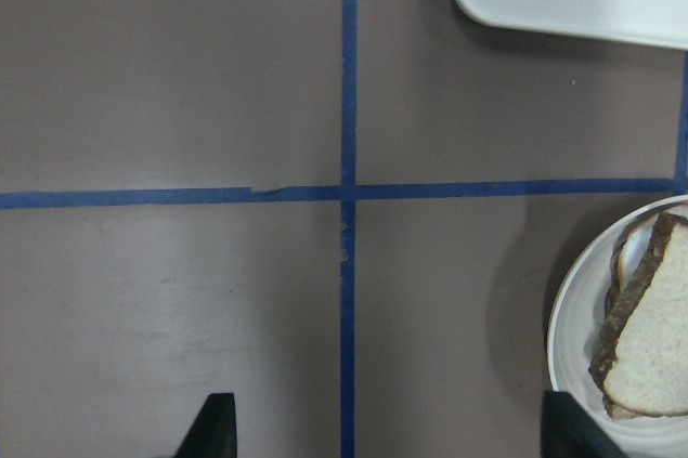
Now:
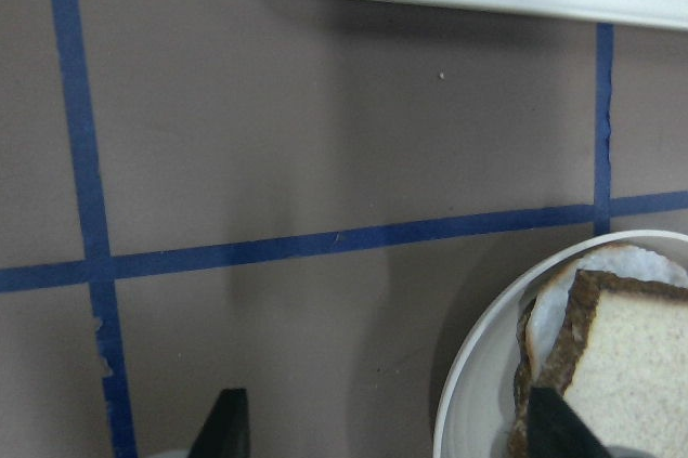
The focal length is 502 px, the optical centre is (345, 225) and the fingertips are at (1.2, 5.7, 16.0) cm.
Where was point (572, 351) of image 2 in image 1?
[652, 265]
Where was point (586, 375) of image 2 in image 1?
[661, 282]
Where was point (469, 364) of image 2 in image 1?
[575, 280]
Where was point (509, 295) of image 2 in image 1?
[608, 232]
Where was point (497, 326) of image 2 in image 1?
[597, 257]
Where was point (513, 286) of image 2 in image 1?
[611, 227]
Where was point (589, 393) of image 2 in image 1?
[662, 296]
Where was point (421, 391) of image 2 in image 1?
[538, 298]
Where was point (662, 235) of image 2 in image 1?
out of view
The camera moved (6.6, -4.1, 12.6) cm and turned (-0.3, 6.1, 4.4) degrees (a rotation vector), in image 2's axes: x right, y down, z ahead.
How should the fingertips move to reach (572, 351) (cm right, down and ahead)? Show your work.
Same point in image 1: (652, 265)
Lens distortion: small
Without the rotation = (652, 265) rotated by (0.3, -6.1, -4.4) degrees = (585, 240)
Disparity in y = 240 - 351 = -111 px
Pixels from centre = 240 - 225 = 15 px
Depth = (focal length · move down - pixels from centre · move ahead) / disparity = (502 · (-4.1) - 15 · 12.6) / (-111) = (-2058.2 - 189) / (-111) = -2247.2 / (-111) = 20.2 cm
Right of the camera = (x - centre x) · depth / focal length = (572 - 345) · 20.2 / 502 = 9.1 cm
Down from the camera = (y - centre y) · depth / focal length = (351 - 225) · 20.2 / 502 = 5.1 cm
From the fingertips = (right, down, depth) - fingertips = (9.1, 5.1, 20.2) - (1.2, 5.7, 16.0) = (7.9, -0.6, 4.2) cm
Would closing now pinch that exact spot? no
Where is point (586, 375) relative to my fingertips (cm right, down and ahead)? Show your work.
Same point in image 1: (661, 282)
Lens distortion: small
Without the rotation = (661, 282) rotated by (0.3, -6.1, -4.4) degrees = (594, 255)
Disparity in y = 255 - 375 = -120 px
Pixels from centre = 255 - 225 = 30 px
Depth = (focal length · move down - pixels from centre · move ahead) / disparity = (502 · (-4.1) - 30 · 12.6) / (-120) = (-2058.2 - 378) / (-120) = -2436.2 / (-120) = 20.3 cm
Right of the camera = (x - centre x) · depth / focal length = (586 - 345) · 20.3 / 502 = 9.7 cm
Down from the camera = (y - centre y) · depth / focal length = (375 - 225) · 20.3 / 502 = 6.1 cm
From the fingertips = (right, down, depth) - fingertips = (9.7, 6.1, 20.3) - (1.2, 5.7, 16.0) = (8.5, 0.4, 4.3) cm
Would closing now pinch that exact spot? no
